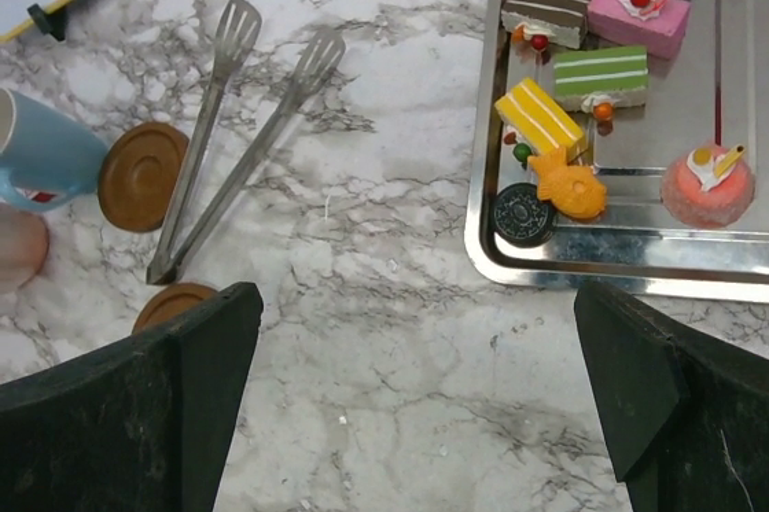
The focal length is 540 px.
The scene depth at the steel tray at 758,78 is 0.374 metres.
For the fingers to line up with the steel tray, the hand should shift 0.232 metres right.
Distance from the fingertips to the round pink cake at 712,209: 0.261 metres.
